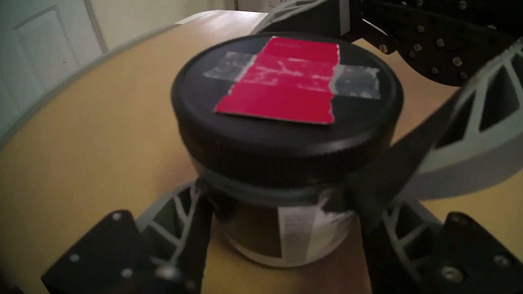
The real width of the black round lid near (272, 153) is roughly 0.06 meters.
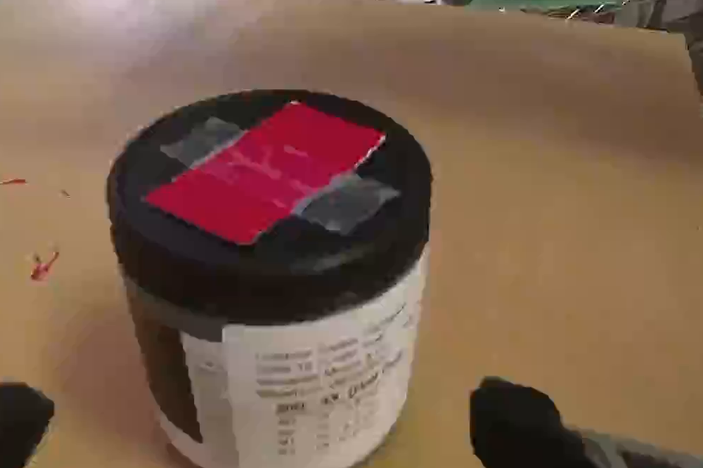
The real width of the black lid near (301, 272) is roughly 0.06 meters.
